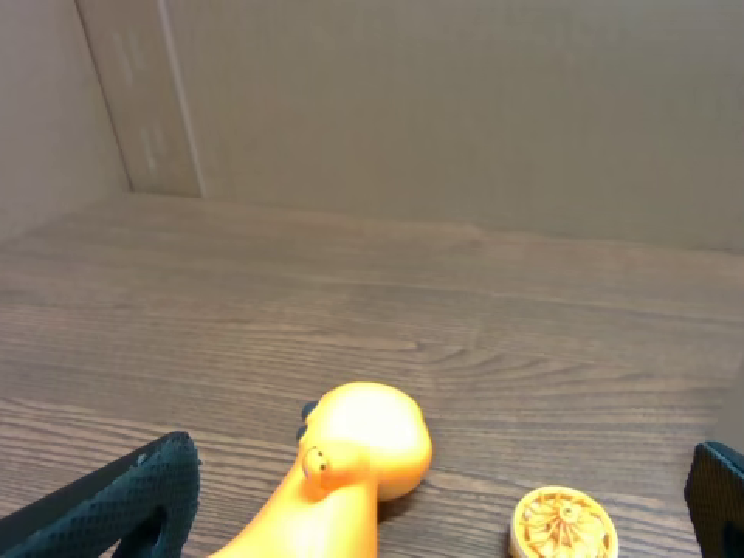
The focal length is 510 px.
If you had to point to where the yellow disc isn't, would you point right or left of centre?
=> left
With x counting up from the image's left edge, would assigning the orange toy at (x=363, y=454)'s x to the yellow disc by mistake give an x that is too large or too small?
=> too small
